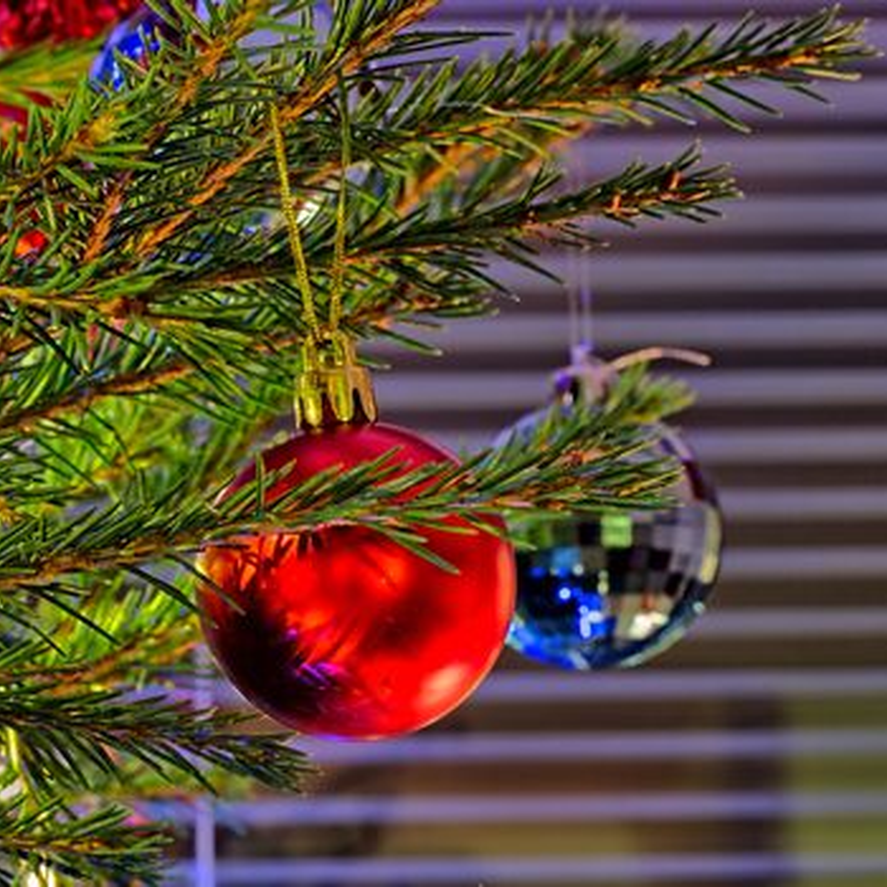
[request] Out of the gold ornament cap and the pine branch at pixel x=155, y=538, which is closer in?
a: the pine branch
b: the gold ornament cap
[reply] a
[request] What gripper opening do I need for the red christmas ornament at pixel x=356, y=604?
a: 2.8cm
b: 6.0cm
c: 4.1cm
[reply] b
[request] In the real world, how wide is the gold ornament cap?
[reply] 1.5cm
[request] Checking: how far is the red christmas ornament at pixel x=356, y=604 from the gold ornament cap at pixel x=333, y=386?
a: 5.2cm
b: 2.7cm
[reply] a
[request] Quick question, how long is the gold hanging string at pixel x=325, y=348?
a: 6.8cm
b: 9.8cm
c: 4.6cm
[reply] a
